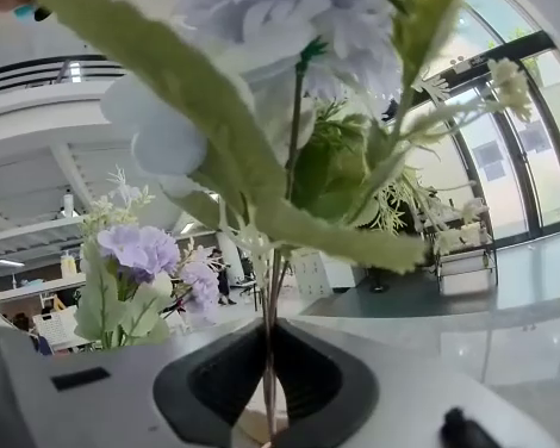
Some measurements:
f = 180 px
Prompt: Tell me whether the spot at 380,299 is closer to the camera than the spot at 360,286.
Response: yes

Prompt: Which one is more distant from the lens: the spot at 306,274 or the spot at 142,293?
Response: the spot at 306,274

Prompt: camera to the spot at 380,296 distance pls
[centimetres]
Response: 213 centimetres

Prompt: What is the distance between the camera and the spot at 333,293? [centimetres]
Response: 309 centimetres

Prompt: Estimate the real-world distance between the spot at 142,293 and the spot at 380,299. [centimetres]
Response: 255 centimetres

